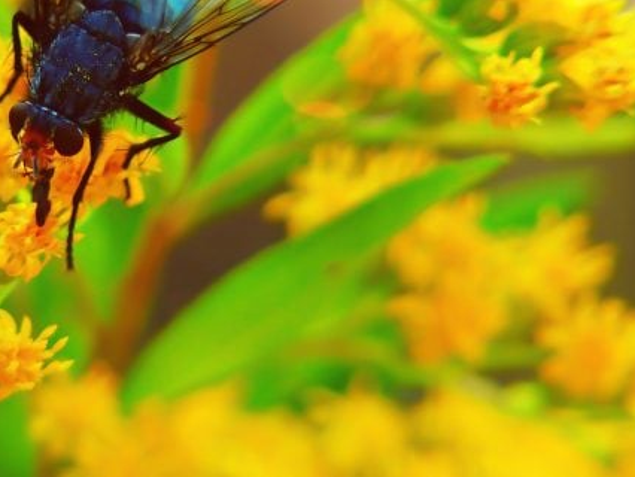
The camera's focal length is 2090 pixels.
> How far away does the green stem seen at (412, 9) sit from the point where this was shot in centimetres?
6.3 cm
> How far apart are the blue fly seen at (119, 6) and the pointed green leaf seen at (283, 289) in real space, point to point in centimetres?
1.1 cm
